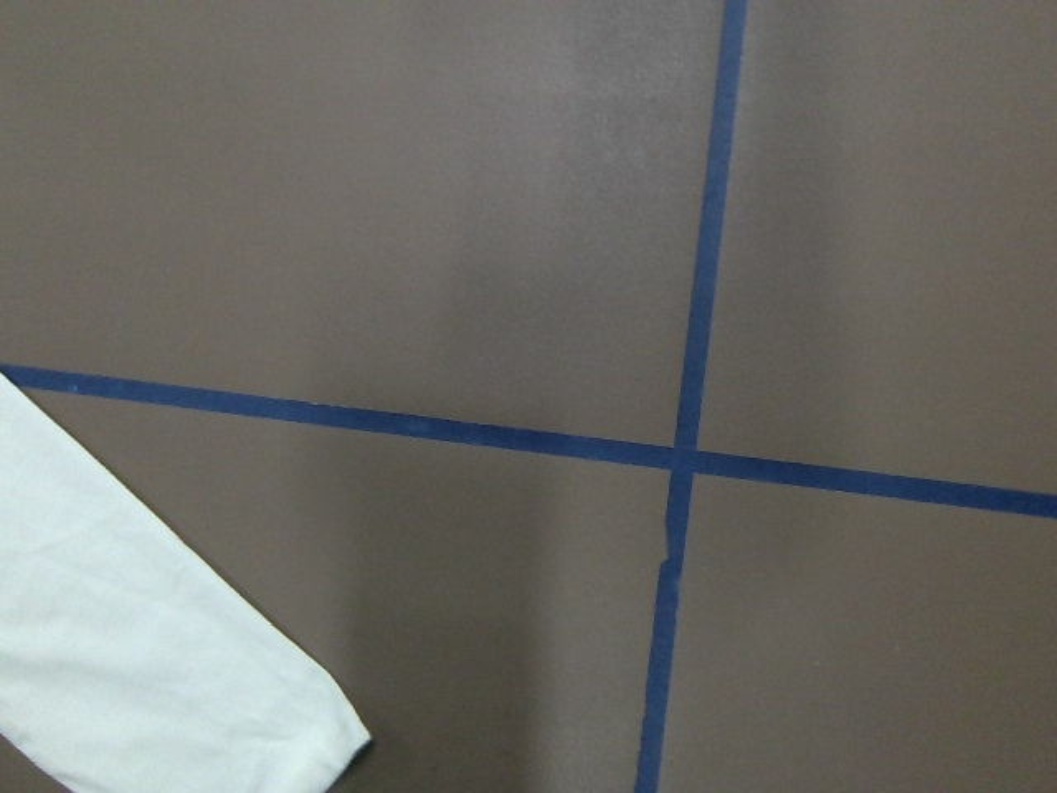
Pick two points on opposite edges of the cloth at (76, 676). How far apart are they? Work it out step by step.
True size ≈ 12.4 cm
Endpoints: (14, 744), (191, 552)
Apparent size = √((191 - 14)² + (744 - 552)²) = 261 px
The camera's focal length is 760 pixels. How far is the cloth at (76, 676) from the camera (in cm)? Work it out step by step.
Depth = focal length · true size / apparent size = 760 · 12.4 / 261 = 36.1 cm
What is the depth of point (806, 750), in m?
0.331
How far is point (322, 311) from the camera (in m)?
0.358
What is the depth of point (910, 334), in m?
0.335
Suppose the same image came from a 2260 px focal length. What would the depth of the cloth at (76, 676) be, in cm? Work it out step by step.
Depth = focal length · true size / apparent size = 2260 · 12.4 / 261 = 107.4 cm
